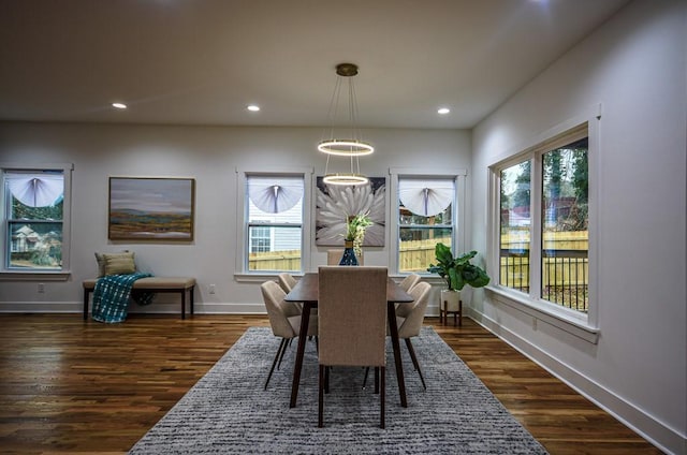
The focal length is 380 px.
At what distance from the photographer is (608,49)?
2.66 metres

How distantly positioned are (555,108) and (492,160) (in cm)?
144

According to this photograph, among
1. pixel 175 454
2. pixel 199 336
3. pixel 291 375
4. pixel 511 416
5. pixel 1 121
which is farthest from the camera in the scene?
pixel 1 121

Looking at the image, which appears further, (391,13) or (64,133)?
(64,133)

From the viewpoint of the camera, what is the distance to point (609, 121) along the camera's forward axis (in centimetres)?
264

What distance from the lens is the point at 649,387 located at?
2.24 metres

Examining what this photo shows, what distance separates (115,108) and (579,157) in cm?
519

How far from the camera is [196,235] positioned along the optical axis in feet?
18.2

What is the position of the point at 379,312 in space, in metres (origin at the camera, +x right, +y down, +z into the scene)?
(0.22, 0.52, 2.31)

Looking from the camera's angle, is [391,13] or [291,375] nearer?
[391,13]

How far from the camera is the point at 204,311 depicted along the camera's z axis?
5523 millimetres

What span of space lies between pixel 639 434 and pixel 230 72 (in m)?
4.18

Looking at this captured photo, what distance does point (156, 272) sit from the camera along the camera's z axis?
218 inches

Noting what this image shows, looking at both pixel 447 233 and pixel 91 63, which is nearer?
pixel 91 63

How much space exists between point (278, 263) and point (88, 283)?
2486mm

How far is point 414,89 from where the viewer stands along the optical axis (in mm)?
4023

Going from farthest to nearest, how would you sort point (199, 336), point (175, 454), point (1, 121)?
point (1, 121), point (199, 336), point (175, 454)

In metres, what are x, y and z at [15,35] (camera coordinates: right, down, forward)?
(-2.60, -1.52, 3.03)

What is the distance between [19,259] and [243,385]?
15.8 feet

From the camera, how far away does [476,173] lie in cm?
538

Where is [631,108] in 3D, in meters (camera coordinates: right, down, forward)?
(1.84, -0.76, 2.44)

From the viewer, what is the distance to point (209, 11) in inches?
104

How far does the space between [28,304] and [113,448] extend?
4.68 metres
